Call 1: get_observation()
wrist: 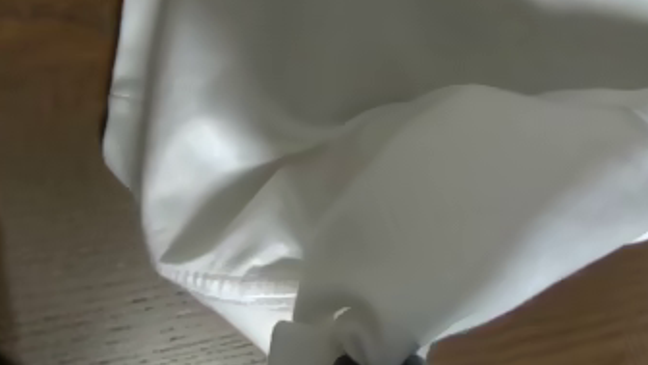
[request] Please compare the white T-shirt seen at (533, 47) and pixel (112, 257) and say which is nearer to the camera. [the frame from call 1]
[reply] Of the white T-shirt seen at (533, 47) and pixel (112, 257), the camera is closer to pixel (112, 257).
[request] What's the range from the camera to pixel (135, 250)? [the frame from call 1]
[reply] In camera coordinates, pixel (135, 250) has a depth of 23.5 centimeters.
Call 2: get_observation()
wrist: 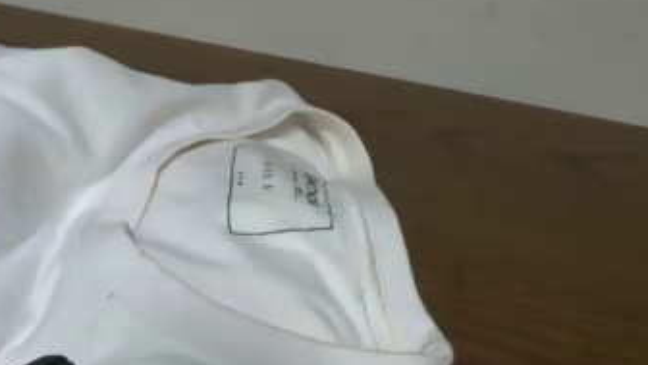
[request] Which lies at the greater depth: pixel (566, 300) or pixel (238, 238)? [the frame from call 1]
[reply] When pixel (566, 300) and pixel (238, 238) are compared by camera distance, the farther is pixel (566, 300).
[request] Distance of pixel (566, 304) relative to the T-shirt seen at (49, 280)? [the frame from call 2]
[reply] From the T-shirt seen at (49, 280) to pixel (566, 304) it is 28.5 centimeters.
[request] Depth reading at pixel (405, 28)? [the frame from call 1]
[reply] Pixel (405, 28) appears at a camera distance of 25.4 centimeters.
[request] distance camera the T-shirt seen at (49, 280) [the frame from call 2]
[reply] The depth at the T-shirt seen at (49, 280) is 21.8 centimeters.
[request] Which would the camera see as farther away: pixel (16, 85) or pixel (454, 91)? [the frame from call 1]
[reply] Between pixel (16, 85) and pixel (454, 91), the more distant from the lens is pixel (454, 91).
